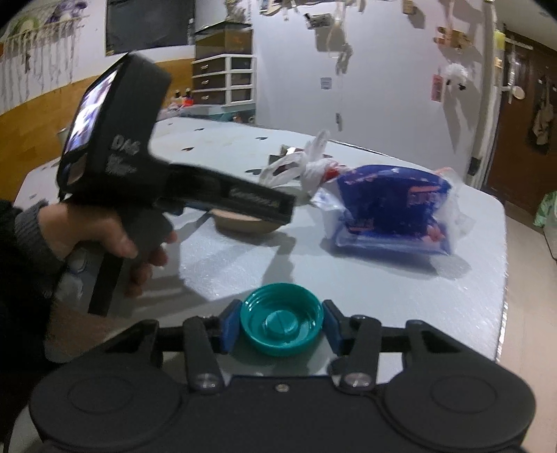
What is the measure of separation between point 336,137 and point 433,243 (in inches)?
40.66

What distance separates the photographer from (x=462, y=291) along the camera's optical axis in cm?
18.5

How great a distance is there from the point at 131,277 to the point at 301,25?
130.4cm

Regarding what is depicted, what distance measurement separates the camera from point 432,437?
3.3cm

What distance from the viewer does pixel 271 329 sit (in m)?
0.132

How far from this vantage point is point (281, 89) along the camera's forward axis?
1182 millimetres

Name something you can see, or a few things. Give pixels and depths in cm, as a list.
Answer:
- teal bottle cap (281, 324): 13.4 cm
- blue pack (393, 213): 23.1 cm

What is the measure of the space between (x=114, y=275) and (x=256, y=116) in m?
1.465

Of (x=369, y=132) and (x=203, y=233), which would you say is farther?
(x=369, y=132)

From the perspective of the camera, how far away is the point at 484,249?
0.231 metres

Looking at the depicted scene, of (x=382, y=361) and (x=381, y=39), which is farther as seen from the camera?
(x=381, y=39)

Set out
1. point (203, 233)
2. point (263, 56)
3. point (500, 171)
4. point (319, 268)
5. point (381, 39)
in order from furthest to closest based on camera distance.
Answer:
1. point (500, 171)
2. point (263, 56)
3. point (381, 39)
4. point (203, 233)
5. point (319, 268)

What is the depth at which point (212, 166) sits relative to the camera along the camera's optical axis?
42.4 centimetres

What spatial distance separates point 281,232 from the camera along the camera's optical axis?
0.258 meters

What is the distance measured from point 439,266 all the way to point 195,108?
1.455 metres

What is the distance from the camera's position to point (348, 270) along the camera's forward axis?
211 millimetres

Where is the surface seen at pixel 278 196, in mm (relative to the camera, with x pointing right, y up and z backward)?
(-4, 28, -161)

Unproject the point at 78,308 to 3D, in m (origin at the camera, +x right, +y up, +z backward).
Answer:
(-0.120, -0.038, -0.111)
